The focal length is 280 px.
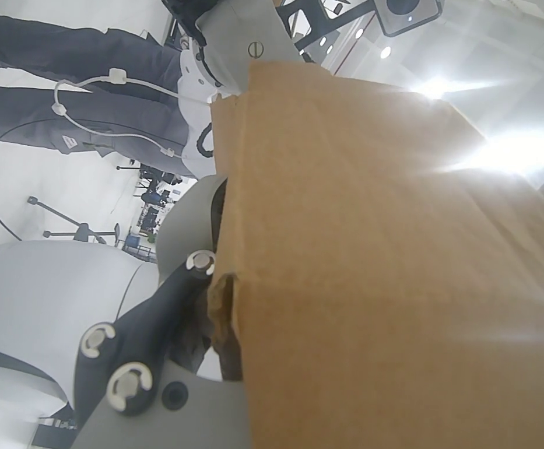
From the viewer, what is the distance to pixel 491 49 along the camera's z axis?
15.009 feet

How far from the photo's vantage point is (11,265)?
33.2 centimetres

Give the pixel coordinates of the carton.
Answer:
(398, 333)

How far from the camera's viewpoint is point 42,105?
72.7 centimetres

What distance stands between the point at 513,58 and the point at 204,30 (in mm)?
6158

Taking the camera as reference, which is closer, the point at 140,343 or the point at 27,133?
the point at 140,343

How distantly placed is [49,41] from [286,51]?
1073 millimetres

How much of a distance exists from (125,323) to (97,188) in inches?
137.74

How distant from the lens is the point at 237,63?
14.7 cm

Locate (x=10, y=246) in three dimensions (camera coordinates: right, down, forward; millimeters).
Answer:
(-376, 35, 352)

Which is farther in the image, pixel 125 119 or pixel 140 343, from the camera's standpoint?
pixel 125 119

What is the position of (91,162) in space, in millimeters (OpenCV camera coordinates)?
(-1843, -625, 2609)

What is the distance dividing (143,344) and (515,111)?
5.872m

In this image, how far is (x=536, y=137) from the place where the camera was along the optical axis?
13.428 ft

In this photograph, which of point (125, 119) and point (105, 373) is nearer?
point (105, 373)

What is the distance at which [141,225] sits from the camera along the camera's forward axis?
512.2 centimetres

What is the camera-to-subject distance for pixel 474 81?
187.41 inches

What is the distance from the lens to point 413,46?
570.3 cm
